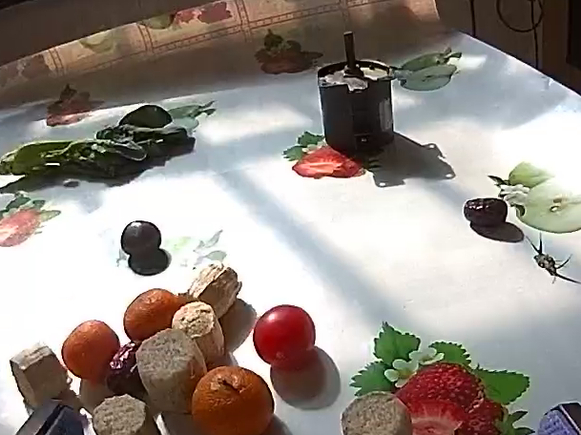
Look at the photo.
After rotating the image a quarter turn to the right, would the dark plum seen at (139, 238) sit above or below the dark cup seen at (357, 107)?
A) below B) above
B
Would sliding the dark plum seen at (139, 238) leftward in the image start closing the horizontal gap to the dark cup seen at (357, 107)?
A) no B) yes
A
